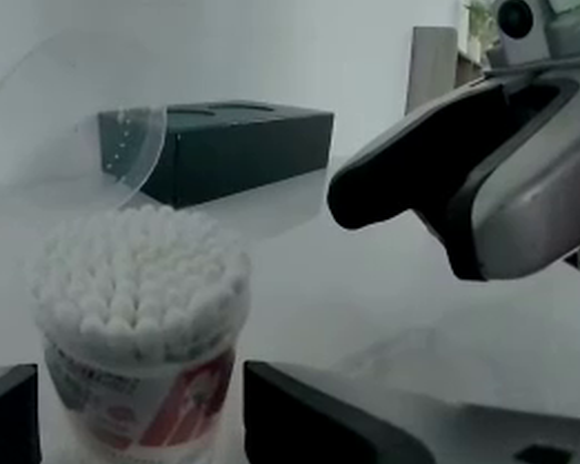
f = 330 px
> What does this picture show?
It shows a tub packed with white cotton swabs on a pale surface, with a dark box behind it and robot gripper parts in view.
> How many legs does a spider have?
Eight
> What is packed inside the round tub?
White cotton swabs
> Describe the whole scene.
A round tub full of white-tipped cotton swabs stands on a pale surface, with a clear round plastic piece and a dark box behind it. Black gripper fingers show at the bottom edge, and a grey and black mechanical part reaches in from the right. The background is mostly plain and pale, with a bit of greenery at the top right.
> What's the range from the camera to the cotton swab container @ column 134, row 347 in centimeters? Answer in a sentence.
It's about 5.3 cm away.
